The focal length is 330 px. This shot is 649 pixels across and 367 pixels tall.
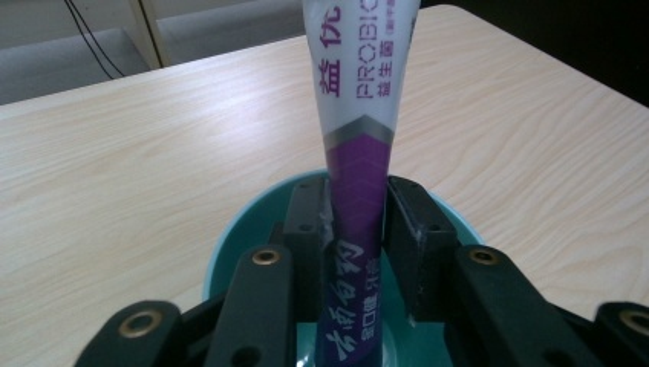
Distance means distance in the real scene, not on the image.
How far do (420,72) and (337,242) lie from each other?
12.13 inches

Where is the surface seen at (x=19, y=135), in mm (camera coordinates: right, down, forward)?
(-234, -37, 252)

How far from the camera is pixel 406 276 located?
0.082m

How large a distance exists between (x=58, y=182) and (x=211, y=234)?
0.117 m

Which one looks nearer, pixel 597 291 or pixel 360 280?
pixel 360 280

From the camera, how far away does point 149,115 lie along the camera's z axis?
278mm

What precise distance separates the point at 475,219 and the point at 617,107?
9.55 inches

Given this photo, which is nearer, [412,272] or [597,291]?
[412,272]

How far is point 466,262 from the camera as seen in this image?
0.228ft

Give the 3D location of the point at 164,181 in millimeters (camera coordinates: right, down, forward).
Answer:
(-114, -2, 236)

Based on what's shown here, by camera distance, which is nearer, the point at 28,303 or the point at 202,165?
the point at 28,303

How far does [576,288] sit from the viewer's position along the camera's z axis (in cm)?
20.8

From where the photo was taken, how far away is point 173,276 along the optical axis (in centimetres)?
19.4

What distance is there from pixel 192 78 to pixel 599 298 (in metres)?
0.359

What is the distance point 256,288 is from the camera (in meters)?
0.062

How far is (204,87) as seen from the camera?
1.005ft

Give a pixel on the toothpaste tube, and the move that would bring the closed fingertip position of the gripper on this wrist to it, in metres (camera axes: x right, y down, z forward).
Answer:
(352,207), offset (-0.002, -0.001, -0.026)

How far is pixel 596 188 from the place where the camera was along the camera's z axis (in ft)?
0.864
